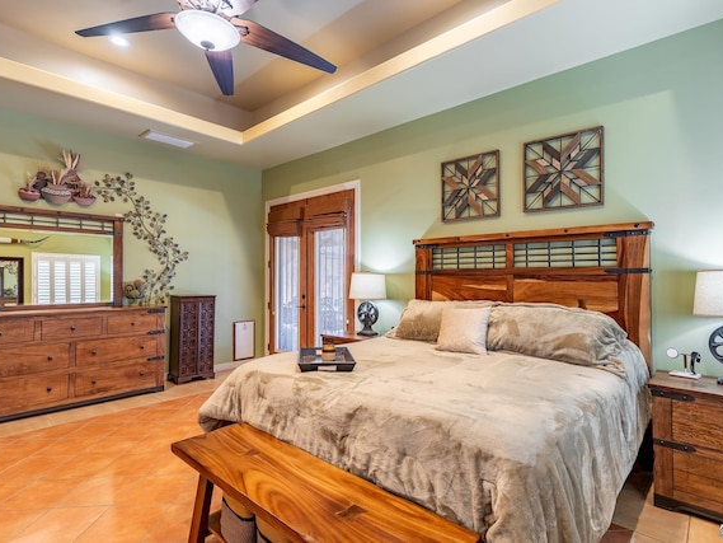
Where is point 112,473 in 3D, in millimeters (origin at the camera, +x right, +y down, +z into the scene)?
(-1609, 1308, 2565)

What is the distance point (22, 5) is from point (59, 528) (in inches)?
145

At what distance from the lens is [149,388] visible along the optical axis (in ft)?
14.1

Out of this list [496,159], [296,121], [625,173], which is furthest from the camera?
[296,121]

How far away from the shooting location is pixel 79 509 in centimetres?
218

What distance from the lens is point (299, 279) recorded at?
5.17 metres

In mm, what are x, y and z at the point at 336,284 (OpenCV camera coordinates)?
(-304, 155, 4741)

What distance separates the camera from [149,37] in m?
3.44

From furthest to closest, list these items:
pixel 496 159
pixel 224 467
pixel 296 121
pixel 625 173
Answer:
pixel 296 121 → pixel 496 159 → pixel 625 173 → pixel 224 467

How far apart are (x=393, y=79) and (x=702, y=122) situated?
211cm

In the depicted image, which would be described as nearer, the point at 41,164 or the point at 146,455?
the point at 146,455

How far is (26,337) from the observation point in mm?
3574

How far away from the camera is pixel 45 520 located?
208 centimetres

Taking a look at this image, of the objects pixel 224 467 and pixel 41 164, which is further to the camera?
pixel 41 164

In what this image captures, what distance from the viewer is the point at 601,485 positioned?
1.41 m

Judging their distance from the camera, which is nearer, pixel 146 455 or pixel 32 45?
pixel 146 455

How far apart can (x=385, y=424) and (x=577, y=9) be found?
2.56 metres

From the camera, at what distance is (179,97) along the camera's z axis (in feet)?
14.5

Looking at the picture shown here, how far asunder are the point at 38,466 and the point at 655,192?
178 inches

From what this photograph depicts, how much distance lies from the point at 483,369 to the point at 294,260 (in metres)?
3.65

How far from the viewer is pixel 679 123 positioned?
2.45 meters

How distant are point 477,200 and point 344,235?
1693mm

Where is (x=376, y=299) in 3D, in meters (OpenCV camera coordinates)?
(0.16, 0.28, 3.87)
